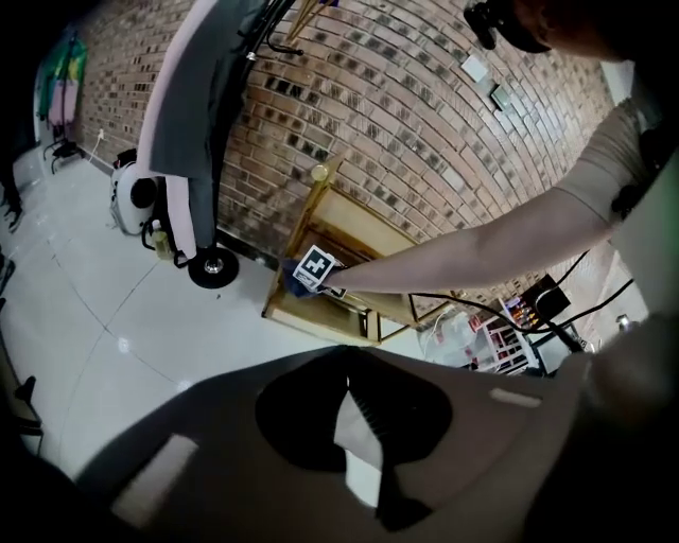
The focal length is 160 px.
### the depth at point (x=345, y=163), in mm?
582 mm, roughly.

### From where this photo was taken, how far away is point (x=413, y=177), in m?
Roughly 0.587 m.

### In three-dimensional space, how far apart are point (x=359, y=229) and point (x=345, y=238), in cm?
I get 11.5 cm.

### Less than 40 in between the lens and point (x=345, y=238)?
Yes.

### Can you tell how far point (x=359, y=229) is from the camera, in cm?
Close to 51.0 cm.

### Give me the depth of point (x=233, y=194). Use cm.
It's 69.2 cm away.

